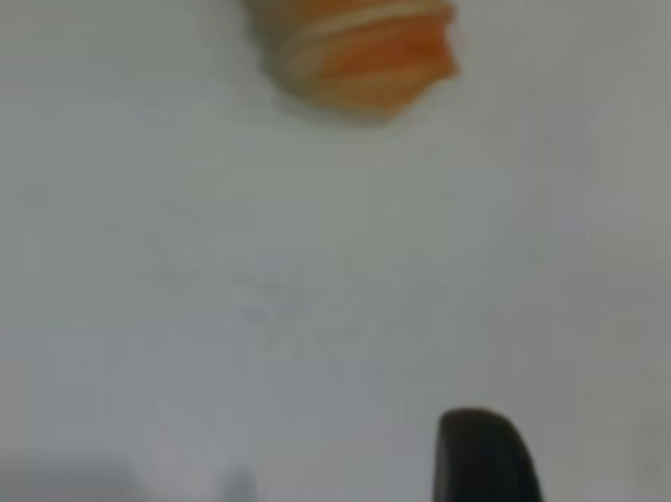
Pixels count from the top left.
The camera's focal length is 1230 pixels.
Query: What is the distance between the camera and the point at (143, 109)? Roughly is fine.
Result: roughly 39 centimeters
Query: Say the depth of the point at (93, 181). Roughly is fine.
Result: roughly 38 centimeters
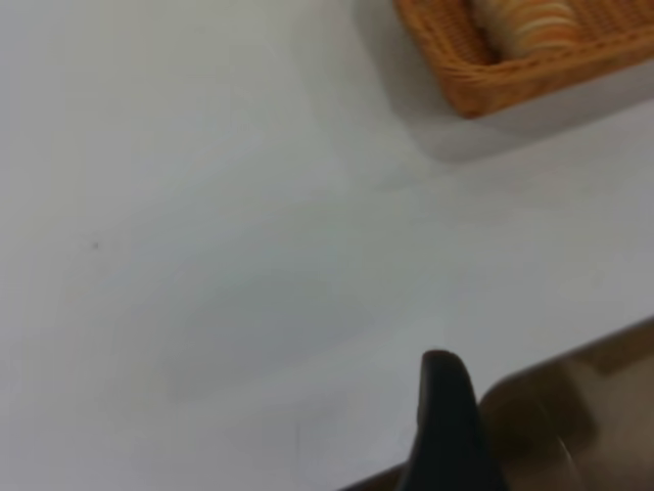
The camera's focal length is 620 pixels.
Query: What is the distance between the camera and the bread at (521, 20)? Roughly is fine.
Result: roughly 47 centimeters
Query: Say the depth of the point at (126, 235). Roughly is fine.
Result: roughly 47 centimeters
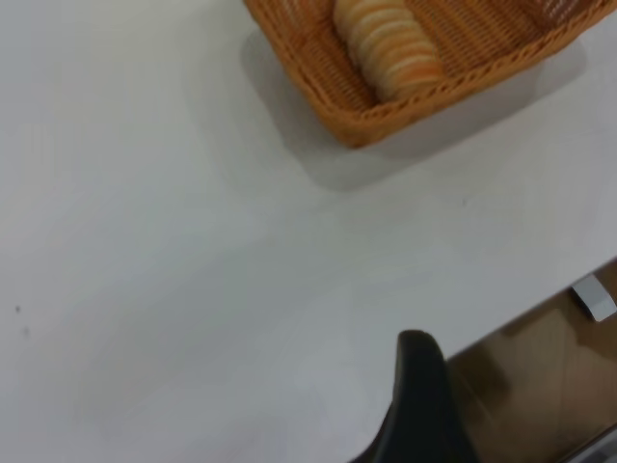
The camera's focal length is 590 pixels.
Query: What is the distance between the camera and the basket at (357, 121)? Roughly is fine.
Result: roughly 42 centimeters
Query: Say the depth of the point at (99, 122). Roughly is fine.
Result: roughly 53 centimeters
